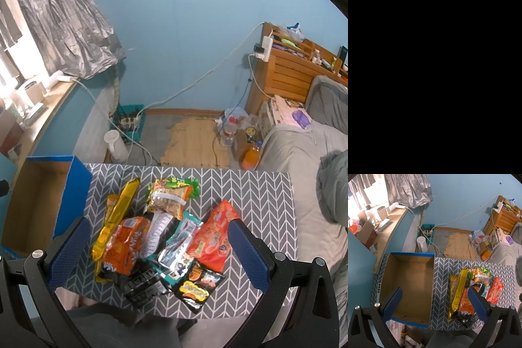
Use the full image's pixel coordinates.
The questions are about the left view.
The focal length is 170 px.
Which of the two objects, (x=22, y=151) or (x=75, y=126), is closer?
(x=22, y=151)

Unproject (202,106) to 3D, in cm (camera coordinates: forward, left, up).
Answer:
(142.7, -26.2, 60.2)

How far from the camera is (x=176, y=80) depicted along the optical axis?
120.2cm

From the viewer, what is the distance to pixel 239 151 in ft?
3.85

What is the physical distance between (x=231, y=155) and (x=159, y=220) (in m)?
1.09

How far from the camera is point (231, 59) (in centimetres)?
98.2

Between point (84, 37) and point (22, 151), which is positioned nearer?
point (22, 151)

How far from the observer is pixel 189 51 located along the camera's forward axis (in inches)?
37.85

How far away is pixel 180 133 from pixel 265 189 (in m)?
1.09

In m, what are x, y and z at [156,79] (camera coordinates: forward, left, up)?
(1.199, 0.123, 0.755)

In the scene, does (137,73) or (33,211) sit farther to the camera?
(137,73)

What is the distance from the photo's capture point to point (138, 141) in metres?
1.38

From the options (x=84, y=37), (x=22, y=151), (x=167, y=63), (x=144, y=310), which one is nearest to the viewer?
(x=144, y=310)

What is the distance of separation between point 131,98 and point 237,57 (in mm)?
978

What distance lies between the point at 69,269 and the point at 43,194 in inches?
20.79

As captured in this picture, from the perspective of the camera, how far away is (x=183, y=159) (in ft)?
4.27

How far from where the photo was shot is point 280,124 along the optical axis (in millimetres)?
872

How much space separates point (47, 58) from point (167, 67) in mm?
864

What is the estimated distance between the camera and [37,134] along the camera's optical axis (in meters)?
0.53

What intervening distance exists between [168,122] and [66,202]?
128.1 cm

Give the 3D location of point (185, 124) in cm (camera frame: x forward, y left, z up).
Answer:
(146.6, -11.0, 44.6)

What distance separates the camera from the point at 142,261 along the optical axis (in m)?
0.33

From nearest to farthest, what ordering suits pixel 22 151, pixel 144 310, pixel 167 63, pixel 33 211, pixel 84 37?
pixel 144 310, pixel 33 211, pixel 22 151, pixel 84 37, pixel 167 63
